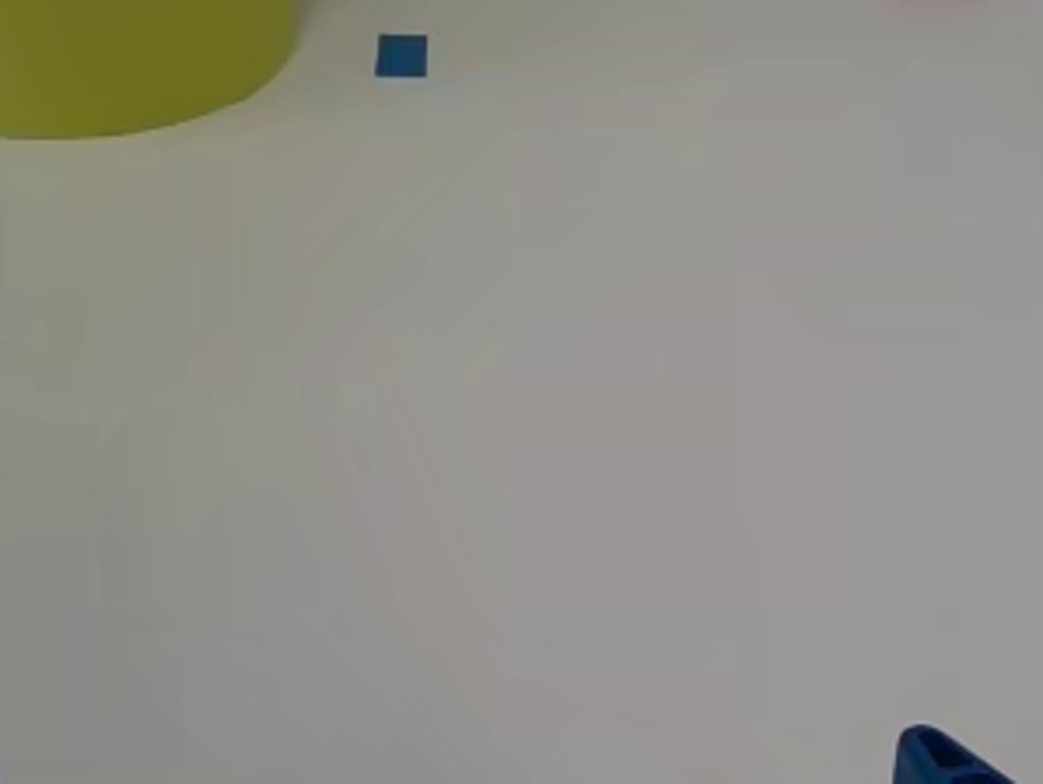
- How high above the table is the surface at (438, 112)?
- 0.0 centimetres.
